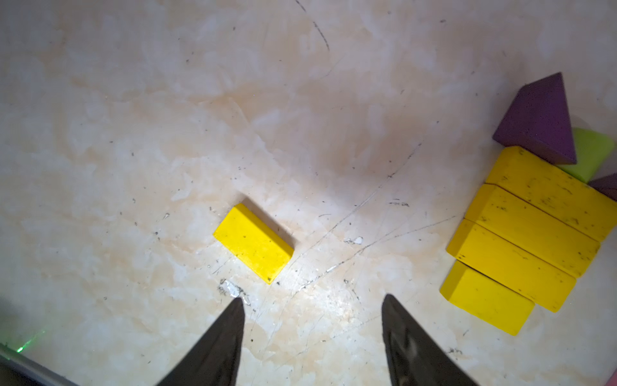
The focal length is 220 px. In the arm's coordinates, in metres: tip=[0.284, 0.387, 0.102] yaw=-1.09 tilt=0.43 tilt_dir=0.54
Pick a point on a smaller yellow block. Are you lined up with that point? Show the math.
Smaller yellow block: pixel (472, 291)
Where the gripper would land: (312, 249)
Gap right in the image ~ 0.130 m
Gap up in the image ~ -0.026 m
Image right, in the arm's axes = (cos(yaw), sin(yaw)) = (cos(-1.09), sin(-1.09)) = (0.462, -0.887)
Image up, in the arm's axes = (-sin(yaw), cos(yaw)) = (0.887, 0.462)
Move = gap right * image right + gap up * image up = 0.130 * (0.462, -0.887) + (-0.026) * (0.887, 0.462) = (0.037, -0.127) m
Goal = tip + move = (0.284, 0.387) + (0.037, -0.127) = (0.321, 0.260) m
Length of the move = sqrt(0.037**2 + (-0.127)**2) = 0.132 m
Lined up (within 0.02 m)? 0.132 >= 0.02, so no
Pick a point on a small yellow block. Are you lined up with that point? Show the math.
Small yellow block: pixel (491, 255)
Where the gripper would land: (312, 249)
Gap right in the image ~ 0.143 m
Gap up in the image ~ 0.002 m
Image right, in the arm's axes = (cos(yaw), sin(yaw)) = (cos(-1.09), sin(-1.09)) = (0.462, -0.887)
Image up, in the arm's axes = (-sin(yaw), cos(yaw)) = (0.887, 0.462)
Move = gap right * image right + gap up * image up = 0.143 * (0.462, -0.887) + 0.002 * (0.887, 0.462) = (0.068, -0.126) m
Goal = tip + move = (0.284, 0.387) + (0.068, -0.126) = (0.352, 0.261) m
Length of the move = sqrt(0.068**2 + (-0.126)**2) = 0.143 m
Lined up (within 0.02 m)? 0.143 >= 0.02, so no
